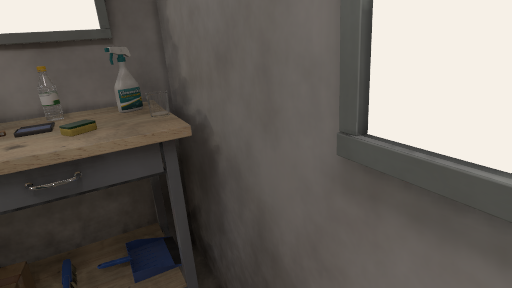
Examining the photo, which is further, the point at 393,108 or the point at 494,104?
the point at 393,108

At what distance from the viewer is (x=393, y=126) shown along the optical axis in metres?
0.437

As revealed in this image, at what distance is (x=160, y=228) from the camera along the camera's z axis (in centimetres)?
164.9

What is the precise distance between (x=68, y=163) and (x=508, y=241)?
3.403ft

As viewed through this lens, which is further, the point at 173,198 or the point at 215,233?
the point at 215,233

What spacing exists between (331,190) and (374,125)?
189 mm

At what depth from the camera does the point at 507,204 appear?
306 mm

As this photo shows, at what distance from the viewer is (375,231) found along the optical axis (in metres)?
0.529

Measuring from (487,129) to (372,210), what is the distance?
0.774ft

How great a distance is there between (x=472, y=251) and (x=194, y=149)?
1.205m

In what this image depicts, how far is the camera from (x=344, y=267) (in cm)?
62.7

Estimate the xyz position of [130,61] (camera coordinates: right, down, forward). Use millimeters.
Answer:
(-603, -397, 1496)

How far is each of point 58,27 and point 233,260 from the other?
122.7 centimetres

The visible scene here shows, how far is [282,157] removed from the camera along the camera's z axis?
0.751 metres

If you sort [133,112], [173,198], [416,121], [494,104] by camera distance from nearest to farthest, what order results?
[494,104]
[416,121]
[173,198]
[133,112]

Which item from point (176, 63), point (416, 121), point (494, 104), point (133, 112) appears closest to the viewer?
point (494, 104)

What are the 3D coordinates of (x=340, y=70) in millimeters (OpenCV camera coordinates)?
(128, -112, 472)

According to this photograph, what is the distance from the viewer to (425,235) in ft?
1.453

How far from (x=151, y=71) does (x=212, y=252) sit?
957mm

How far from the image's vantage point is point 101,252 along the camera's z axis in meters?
1.488

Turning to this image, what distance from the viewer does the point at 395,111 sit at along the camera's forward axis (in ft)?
1.407

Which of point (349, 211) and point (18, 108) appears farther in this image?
point (18, 108)

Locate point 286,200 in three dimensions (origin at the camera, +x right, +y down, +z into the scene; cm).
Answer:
(7.6, 14.1, 77.9)
